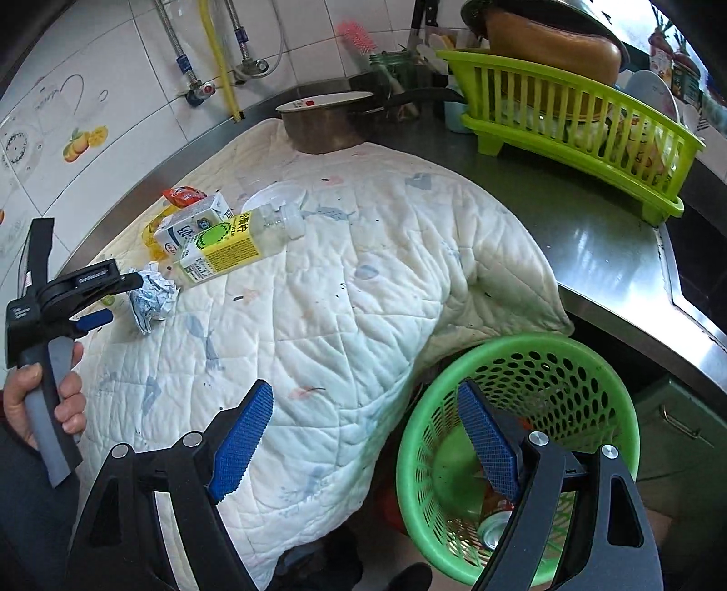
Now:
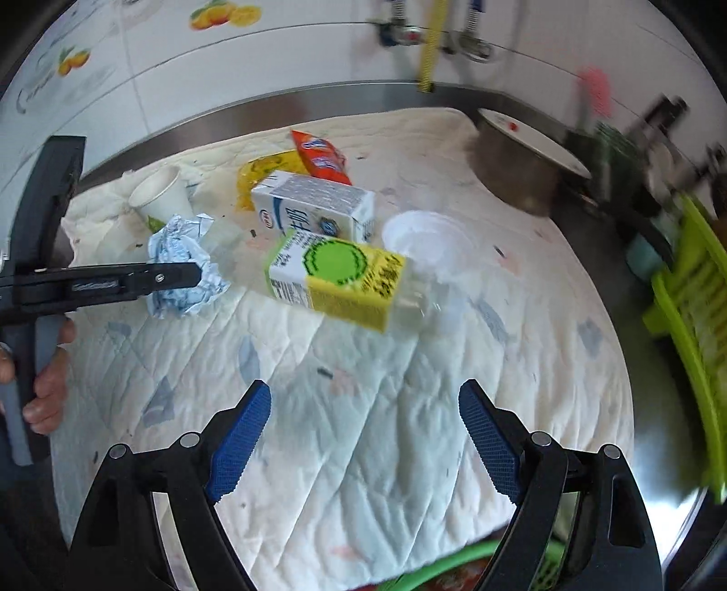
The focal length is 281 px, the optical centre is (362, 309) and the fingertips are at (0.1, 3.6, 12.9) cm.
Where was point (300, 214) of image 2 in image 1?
[186, 228]
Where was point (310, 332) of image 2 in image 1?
[222, 286]
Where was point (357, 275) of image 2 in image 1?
[227, 232]
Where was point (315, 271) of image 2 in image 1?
[203, 245]
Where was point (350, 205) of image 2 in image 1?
[209, 204]
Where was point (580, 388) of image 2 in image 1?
[419, 206]
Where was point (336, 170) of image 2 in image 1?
[197, 196]
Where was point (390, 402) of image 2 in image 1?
[282, 287]
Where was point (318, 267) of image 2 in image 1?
[205, 242]
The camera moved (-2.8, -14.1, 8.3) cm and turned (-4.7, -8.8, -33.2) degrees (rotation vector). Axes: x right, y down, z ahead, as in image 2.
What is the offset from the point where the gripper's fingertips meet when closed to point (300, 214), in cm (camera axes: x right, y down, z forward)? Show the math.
Match in image 1: (186, 228)
Lens distortion: too large to triangulate
Estimated depth ≈ 22.6 cm
Right of the camera ≈ -5.3 cm
Down from the camera ≈ -8.1 cm
From the fingertips = (right, down, depth) - fingertips = (-5.3, -8.1, 22.6) - (0.1, 3.6, 12.9) = (-5.4, -11.7, 9.7) cm
Between the fingers? no
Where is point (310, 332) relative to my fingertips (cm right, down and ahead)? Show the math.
Match in image 1: (222, 286)
Lens distortion: too large to triangulate
Estimated depth ≈ 22.4 cm
Right of the camera = (x - centre x) * depth / focal length = (310 - 362) * 22.4 / 281 = -4.1 cm
Down from the camera = (y - centre y) * depth / focal length = (332 - 309) * 22.4 / 281 = 1.8 cm
From the fingertips = (right, down, depth) - fingertips = (-4.1, 1.8, 22.4) - (0.1, 3.6, 12.9) = (-4.2, -1.8, 9.5) cm
Between the fingers? no
